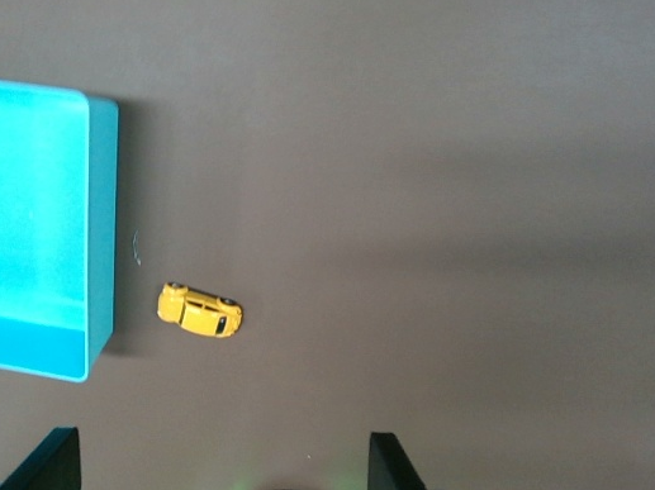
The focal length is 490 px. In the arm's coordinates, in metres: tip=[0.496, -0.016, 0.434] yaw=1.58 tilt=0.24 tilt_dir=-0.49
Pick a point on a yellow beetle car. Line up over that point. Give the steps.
Yellow beetle car: pixel (203, 313)
Spot straight below the gripper: (289, 217)
Gap right in the picture: about -0.103 m
Gap up in the picture: about -0.111 m
Picture right, in the arm's axes = (cos(yaw), sin(yaw)) = (cos(1.58), sin(1.58)) = (-0.009, 1.000)
Picture up, in the arm's axes = (-sin(yaw), cos(yaw)) = (-1.000, -0.009)
Move = gap right * picture right + gap up * picture up = -0.103 * (-0.009, 1.000) + (-0.111) * (-1.000, -0.009) = (0.112, -0.102) m
Target = tip + move = (0.496, -0.016) + (0.112, -0.102) = (0.608, -0.118) m
Length of the move = sqrt(0.112^2 + (-0.102)^2) = 0.151 m
Lined up before moving (within 0.02 m)? 0.151 >= 0.02, so no
